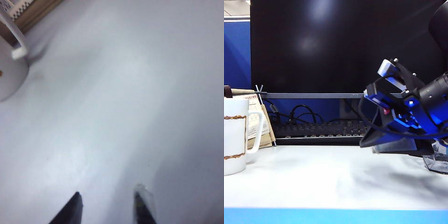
the spot at column 30, row 58 depth: 30cm.
the spot at column 135, row 146 vs the spot at column 164, row 23 farther: The spot at column 164, row 23.
measured depth of the spot at column 92, row 196: 15cm.
